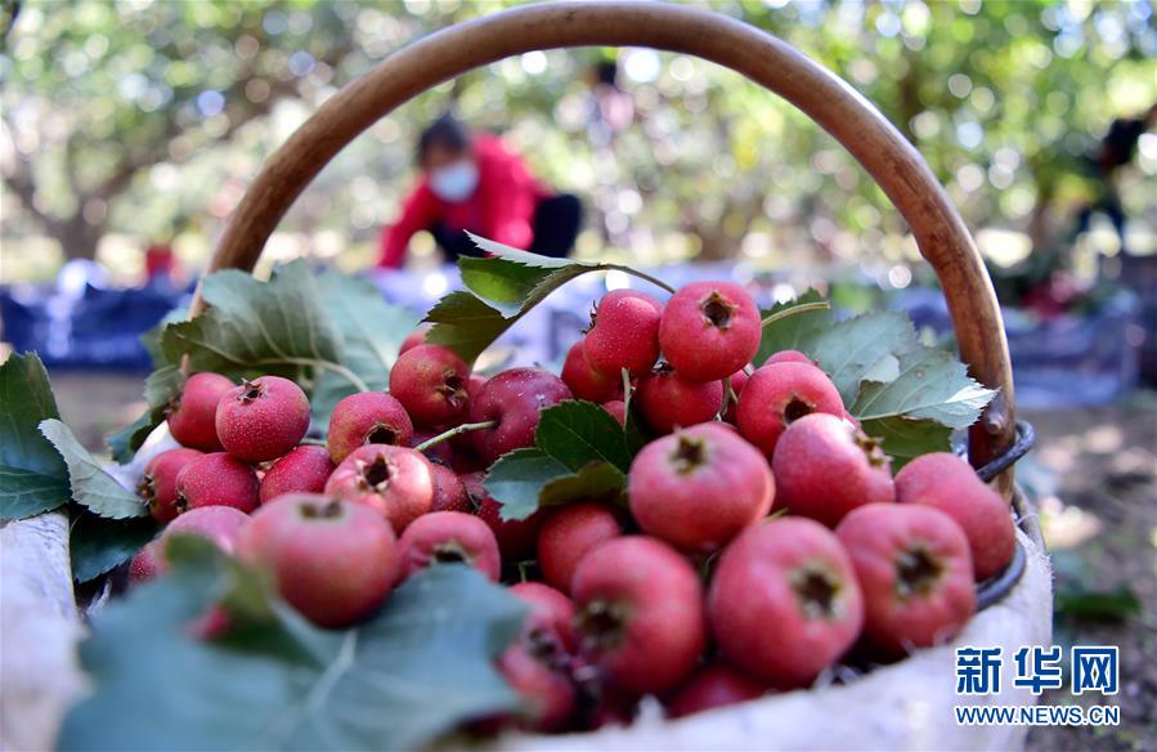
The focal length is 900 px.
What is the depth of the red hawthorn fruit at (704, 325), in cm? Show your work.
Edge pixels: (658, 331), (762, 331)
True size ≈ 2.4 cm
Apparent size = 762 - 658 = 104 px
Distance = focal length * true size / apparent size = 900 * 2.4 / 104 = 20.8 cm
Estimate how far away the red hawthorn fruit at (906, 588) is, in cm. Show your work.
Edge pixels: (891, 503), (933, 646)
True size ≈ 2.8 cm
Apparent size = sqrt((933 - 891)^2 + (646 - 503)^2) = 149 px
Distance = focal length * true size / apparent size = 900 * 2.8 / 149 = 16.9 cm
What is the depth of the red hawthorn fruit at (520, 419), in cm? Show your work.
Edge pixels: (553, 374), (481, 459)
True size ≈ 3.0 cm
Apparent size = sqrt((553 - 481)^2 + (459 - 374)^2) = 111 px
Distance = focal length * true size / apparent size = 900 * 3.0 / 111 = 24.3 cm
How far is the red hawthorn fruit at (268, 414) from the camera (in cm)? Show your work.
Edge pixels: (214, 419), (310, 419)
True size ≈ 2.4 cm
Apparent size = 310 - 214 = 96 px
Distance = focal length * true size / apparent size = 900 * 2.4 / 96 = 22.5 cm
